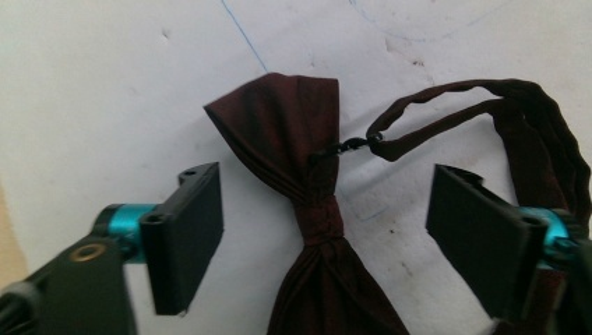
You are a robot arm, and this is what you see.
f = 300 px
What's the depth to pixel [246, 200]?
Roughly 13.2 cm

Check whether the camera can see a small black hook.
Yes

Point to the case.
Not visible

